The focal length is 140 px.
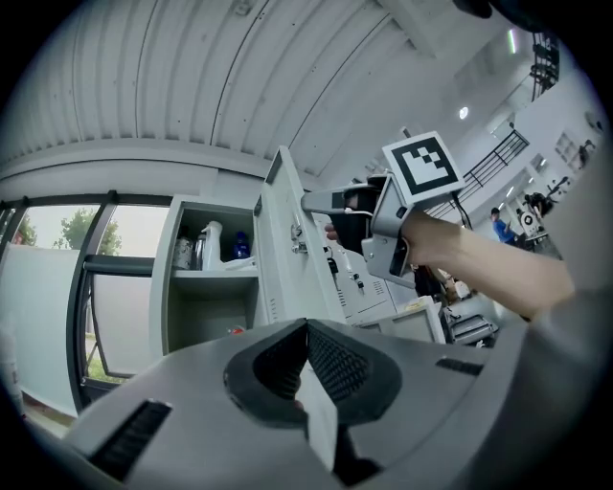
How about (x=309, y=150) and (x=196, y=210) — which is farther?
(x=309, y=150)

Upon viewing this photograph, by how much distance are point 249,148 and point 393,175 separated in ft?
5.06

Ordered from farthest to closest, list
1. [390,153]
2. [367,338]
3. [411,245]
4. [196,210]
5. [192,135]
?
1. [192,135]
2. [196,210]
3. [411,245]
4. [390,153]
5. [367,338]

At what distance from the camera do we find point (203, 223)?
0.47m

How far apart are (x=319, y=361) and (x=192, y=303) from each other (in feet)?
2.31

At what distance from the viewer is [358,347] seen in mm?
63

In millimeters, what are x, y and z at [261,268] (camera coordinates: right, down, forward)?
(-120, 61, 394)

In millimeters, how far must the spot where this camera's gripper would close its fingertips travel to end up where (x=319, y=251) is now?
103

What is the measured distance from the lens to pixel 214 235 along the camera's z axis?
0.45 metres

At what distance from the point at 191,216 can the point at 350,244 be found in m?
0.52

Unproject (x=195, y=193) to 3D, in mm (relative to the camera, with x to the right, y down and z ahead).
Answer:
(-1023, -499, 1128)

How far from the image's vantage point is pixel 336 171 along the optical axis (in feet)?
4.72

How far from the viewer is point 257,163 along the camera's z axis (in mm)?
1245

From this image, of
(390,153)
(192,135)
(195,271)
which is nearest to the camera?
(390,153)

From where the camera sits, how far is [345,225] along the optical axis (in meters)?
0.20

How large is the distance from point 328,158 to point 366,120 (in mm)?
581

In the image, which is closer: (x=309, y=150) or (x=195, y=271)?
(x=195, y=271)

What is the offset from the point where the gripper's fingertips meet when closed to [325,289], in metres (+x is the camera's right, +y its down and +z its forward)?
(0.018, 0.001, 0.067)

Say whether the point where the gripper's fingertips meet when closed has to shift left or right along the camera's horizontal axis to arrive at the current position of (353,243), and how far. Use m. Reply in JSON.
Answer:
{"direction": "right", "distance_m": 0.064}

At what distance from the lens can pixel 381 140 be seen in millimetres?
1086

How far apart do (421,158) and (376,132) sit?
1.45 m

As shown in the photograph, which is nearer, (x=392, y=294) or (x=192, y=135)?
(x=392, y=294)

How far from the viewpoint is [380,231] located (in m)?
0.14

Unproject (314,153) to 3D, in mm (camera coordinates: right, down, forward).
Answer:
(109, -1017, 1414)

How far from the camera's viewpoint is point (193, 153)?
0.90 m

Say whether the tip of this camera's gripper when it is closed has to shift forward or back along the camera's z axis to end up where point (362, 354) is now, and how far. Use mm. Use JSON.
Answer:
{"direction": "back", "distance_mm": 53}

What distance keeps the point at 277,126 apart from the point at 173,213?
125.6cm
